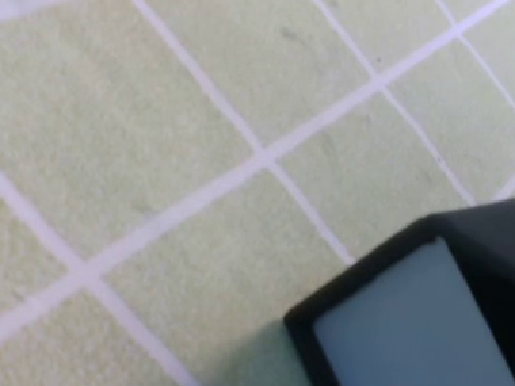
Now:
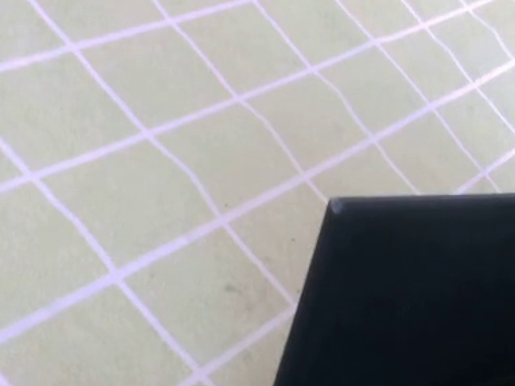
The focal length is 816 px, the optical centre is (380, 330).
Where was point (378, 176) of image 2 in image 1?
out of view
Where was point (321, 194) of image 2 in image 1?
out of view
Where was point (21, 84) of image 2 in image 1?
out of view
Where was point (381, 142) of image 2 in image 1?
out of view
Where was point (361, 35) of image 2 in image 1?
out of view
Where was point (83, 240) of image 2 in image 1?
out of view
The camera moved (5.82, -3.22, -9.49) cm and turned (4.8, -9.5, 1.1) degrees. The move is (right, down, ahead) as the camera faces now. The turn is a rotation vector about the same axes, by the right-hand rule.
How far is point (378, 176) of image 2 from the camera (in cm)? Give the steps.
In image 1: out of view, so can't triangulate
Depth by eye ≈ 33.6 cm
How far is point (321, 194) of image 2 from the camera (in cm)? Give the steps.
In image 1: out of view, so can't triangulate
Depth by eye ≈ 31.3 cm
